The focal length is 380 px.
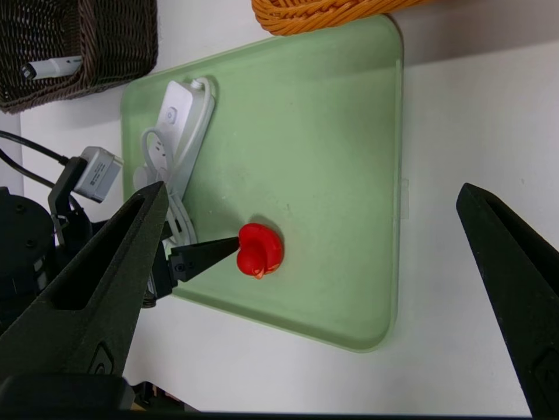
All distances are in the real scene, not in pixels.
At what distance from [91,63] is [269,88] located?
0.605ft

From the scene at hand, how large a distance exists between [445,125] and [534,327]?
8.63 inches

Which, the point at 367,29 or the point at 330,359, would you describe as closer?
the point at 367,29

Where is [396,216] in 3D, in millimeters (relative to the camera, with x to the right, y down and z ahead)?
(89, 5, 288)

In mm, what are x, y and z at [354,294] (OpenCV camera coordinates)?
(63, 70, 314)

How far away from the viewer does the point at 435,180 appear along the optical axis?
272 mm

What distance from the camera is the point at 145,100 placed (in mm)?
486

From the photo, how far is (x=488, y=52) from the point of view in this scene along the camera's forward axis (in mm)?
248

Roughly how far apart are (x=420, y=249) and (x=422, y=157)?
0.07m

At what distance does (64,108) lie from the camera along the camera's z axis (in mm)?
644

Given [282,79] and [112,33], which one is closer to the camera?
[282,79]

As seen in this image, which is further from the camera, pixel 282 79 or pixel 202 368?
pixel 202 368

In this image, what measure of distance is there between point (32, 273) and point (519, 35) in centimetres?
35.3

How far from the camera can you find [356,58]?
0.995ft

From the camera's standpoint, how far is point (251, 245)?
345 mm

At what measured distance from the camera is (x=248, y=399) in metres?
0.40

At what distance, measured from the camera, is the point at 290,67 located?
0.34 metres
